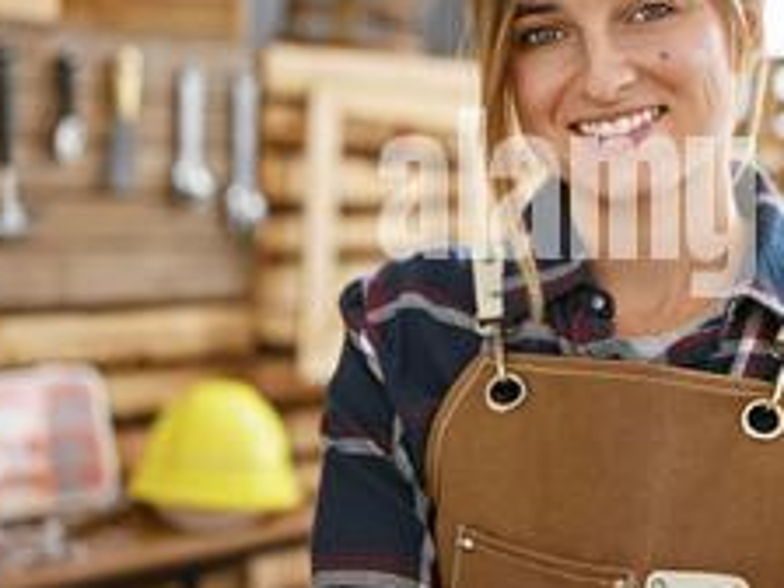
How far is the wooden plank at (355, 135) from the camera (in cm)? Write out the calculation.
Edge pixels: (261, 123), (453, 134)
Physical size across the view ≈ 32.5 cm
Size in pixels = √((453 − 261)² + (134 − 123)²) = 192 px
Focal length ≈ 1360 px
Distance from the camera = focal length × physical size ÷ size in pixels = 1360 × 32.5 ÷ 192 = 230.2 cm
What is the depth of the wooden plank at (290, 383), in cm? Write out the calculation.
Edge pixels: (251, 365), (320, 403)
Physical size across the view ≈ 13.2 cm
Size in pixels = √((320 − 251)² + (403 − 365)²) = 79 px
Distance from the camera = focal length × physical size ÷ size in pixels = 1360 × 13.2 ÷ 79 = 227.2 cm
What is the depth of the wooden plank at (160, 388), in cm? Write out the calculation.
Edge pixels: (107, 389), (244, 377)
Physical size across the view ≈ 21.5 cm
Size in pixels = √((244 − 107)² + (389 − 377)²) = 138 px
Distance from the camera = focal length × physical size ÷ size in pixels = 1360 × 21.5 ÷ 138 = 211.9 cm
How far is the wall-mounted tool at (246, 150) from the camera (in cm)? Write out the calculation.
Edge pixels: (236, 71), (248, 232)
Physical size across the view ≈ 26.3 cm
Size in pixels = √((248 − 236)² + (232 − 71)²) = 161 px
Distance from the camera = focal length × physical size ÷ size in pixels = 1360 × 26.3 ÷ 161 = 222.2 cm
